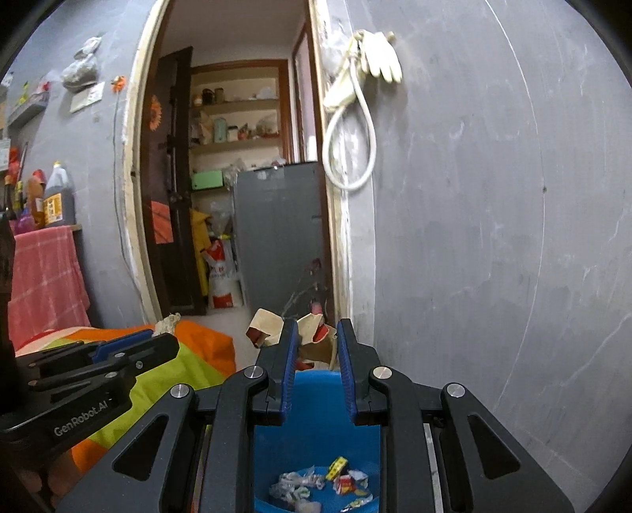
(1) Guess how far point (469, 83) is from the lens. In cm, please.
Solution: 30.9
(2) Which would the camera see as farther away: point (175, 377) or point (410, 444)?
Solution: point (175, 377)
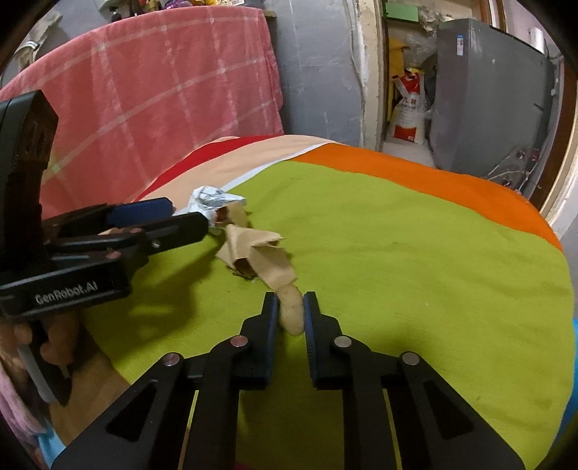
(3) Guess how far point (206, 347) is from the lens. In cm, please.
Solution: 10.5
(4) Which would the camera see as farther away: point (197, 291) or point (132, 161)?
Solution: point (132, 161)
